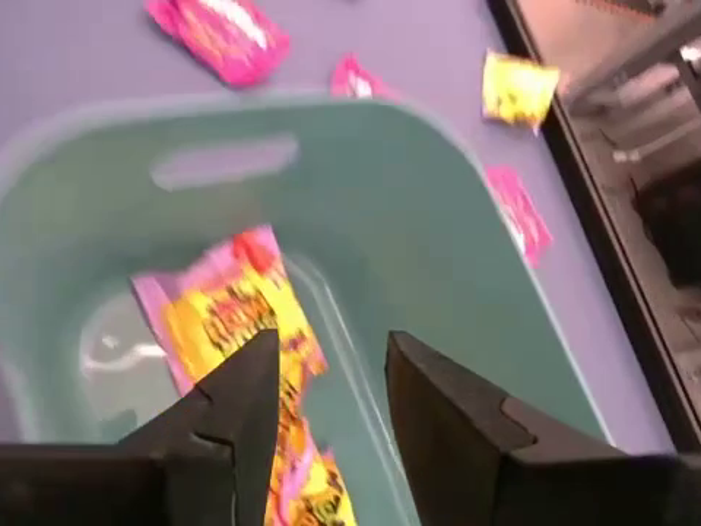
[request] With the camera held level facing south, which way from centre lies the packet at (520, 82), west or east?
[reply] west
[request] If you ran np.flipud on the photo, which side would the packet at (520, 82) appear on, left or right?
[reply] right
